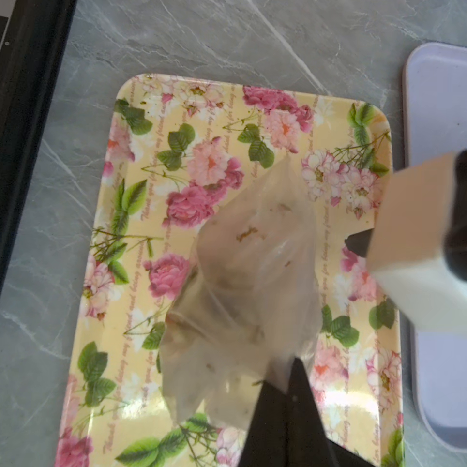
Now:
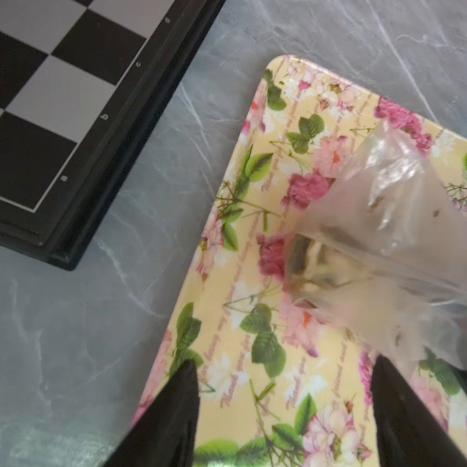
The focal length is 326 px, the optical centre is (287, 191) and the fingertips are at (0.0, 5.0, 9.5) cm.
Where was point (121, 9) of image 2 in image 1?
out of view
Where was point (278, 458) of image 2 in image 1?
[194, 439]
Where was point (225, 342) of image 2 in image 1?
[132, 363]
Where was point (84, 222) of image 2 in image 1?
out of view
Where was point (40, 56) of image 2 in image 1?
out of view
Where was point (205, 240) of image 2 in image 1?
[89, 288]
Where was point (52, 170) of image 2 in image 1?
out of view
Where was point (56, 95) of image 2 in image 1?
out of view
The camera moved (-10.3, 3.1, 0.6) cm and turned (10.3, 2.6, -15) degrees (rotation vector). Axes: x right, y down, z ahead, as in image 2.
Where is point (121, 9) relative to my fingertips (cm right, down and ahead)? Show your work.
In image 1: out of view, so can't triangulate
Depth by eye ~ 19.0 cm
Right of the camera ~ -9.7 cm
Down from the camera ~ -10.0 cm
Offset = (right, down, depth) - fingertips = (-9.7, -10.0, 19.0) - (0.0, 5.0, 9.5) = (-9.7, -15.0, 9.5) cm
Would the fingertips close on that exact spot? no
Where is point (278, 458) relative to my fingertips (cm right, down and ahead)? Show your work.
In image 1: (194, 439)
Lens distortion: small
Without the rotation = (194, 439) rotated by (-10.3, -2.6, 15) degrees = (79, 510)
Disparity in x = 79 - 278 = -199 px
Pixels from centre = 79 - 287 = -208 px
Depth = (focal length * move right - pixels from centre * move ahead) / disparity = (326 * (-10.3) - (-208) * 0.6) / (-199) = (-3357.8 - (-124.8)) / (-199) = -3233 / (-199) = 16.2 cm
Right of the camera ~ -0.5 cm
Down from the camera ~ 12.4 cm
Offset = (right, down, depth) - fingertips = (-0.5, 12.4, 16.2) - (0.0, 5.0, 9.5) = (-0.5, 7.4, 6.7) cm
Would the fingertips close on that exact spot? no
